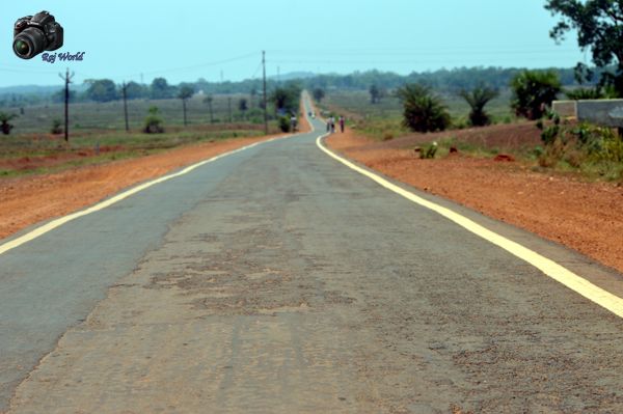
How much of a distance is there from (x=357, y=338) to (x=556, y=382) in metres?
1.32

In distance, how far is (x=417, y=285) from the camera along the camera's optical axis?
7.10 meters

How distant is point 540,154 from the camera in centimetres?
2353

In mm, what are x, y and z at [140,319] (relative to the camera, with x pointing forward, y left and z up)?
(6141, 1134, -745)

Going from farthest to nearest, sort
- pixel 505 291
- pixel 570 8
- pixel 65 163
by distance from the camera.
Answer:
pixel 570 8 → pixel 65 163 → pixel 505 291

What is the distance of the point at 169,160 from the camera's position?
37875 mm

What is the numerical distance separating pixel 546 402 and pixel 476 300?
2.31 m

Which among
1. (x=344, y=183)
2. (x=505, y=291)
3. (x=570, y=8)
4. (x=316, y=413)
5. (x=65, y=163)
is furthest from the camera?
(x=570, y=8)

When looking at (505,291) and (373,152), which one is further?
(373,152)

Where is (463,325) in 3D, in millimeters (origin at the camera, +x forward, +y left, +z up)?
(5781, -951, -740)

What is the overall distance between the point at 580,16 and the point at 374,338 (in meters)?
59.5

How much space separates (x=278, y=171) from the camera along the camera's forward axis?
2247cm

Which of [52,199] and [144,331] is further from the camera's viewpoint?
[52,199]

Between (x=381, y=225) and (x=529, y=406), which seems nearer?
(x=529, y=406)

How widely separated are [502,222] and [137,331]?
6.45 meters

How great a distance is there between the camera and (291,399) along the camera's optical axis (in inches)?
170

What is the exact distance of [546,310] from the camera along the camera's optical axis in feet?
20.2

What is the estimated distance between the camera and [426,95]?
56.8 m

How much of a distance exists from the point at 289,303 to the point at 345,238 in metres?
3.37

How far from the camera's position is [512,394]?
14.3ft

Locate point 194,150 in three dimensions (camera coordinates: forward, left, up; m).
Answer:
(49.62, 6.27, 3.01)

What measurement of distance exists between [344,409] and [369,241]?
5450 mm

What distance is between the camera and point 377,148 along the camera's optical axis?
38094mm
